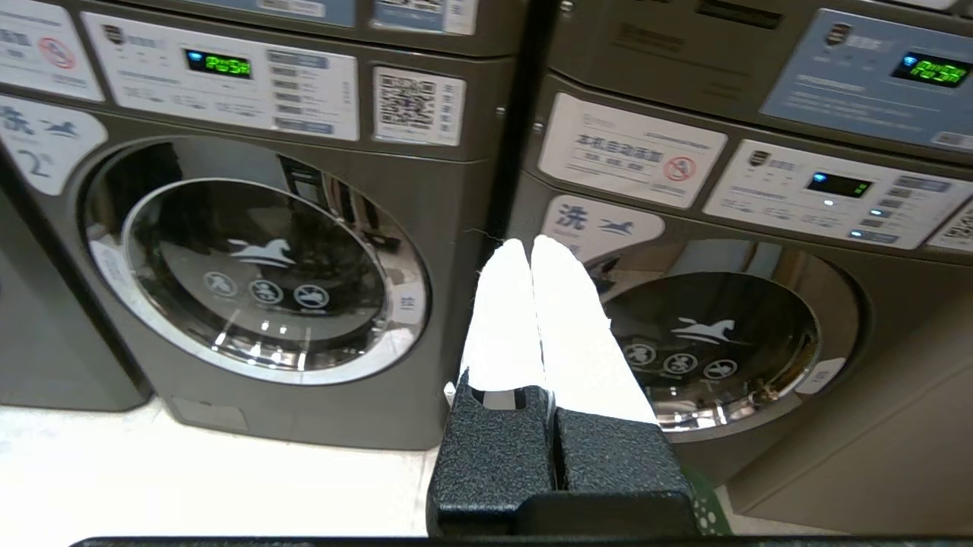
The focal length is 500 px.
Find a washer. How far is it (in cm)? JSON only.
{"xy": [258, 188], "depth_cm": 67.3}
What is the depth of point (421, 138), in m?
0.60
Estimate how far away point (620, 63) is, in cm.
50.6
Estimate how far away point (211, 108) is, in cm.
57.2
